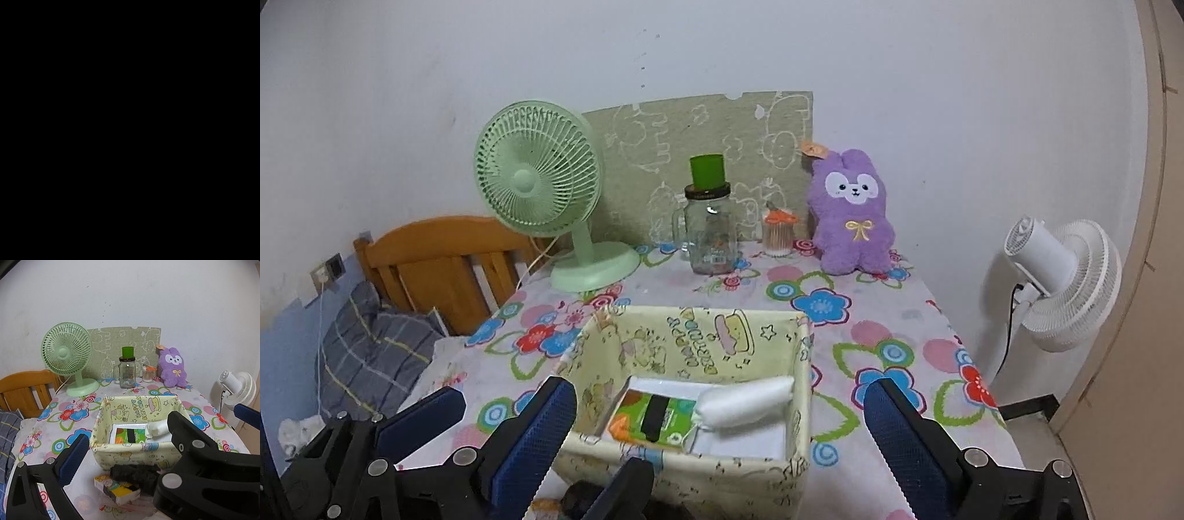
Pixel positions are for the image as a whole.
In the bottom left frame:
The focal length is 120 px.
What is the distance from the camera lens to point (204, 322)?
1.833ft

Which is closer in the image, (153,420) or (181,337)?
(153,420)

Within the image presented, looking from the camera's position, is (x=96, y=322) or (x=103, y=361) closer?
(x=96, y=322)

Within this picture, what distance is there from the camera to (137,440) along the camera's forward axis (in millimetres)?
264

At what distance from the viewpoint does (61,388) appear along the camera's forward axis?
1.963 ft

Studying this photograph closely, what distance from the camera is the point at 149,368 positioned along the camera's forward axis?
1.912 feet

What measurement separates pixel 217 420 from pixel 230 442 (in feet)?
0.344

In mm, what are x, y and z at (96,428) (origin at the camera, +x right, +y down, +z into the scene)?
(-63, 71, 215)

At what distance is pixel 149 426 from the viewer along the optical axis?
0.265 meters

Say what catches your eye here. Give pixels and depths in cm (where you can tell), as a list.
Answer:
- purple plush rabbit (173,368): 55.7 cm
- green desk fan (67,356): 39.3 cm
- small colourful packet (118,490): 14.2 cm
- green-orange tissue pack (132,436): 27.6 cm
- cream cartoon-print fabric basket (104,418): 26.9 cm
- wooden headboard (22,392)

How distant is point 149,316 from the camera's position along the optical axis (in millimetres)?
552

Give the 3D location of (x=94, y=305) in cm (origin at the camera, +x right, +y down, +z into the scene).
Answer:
(-18.6, -43.2, 50.2)

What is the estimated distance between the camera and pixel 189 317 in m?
0.550

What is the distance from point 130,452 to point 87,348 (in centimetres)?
38.3

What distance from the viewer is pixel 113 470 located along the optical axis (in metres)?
0.175

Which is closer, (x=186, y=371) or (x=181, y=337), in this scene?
(x=181, y=337)

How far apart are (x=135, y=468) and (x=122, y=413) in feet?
0.544

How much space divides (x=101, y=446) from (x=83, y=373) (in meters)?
0.566
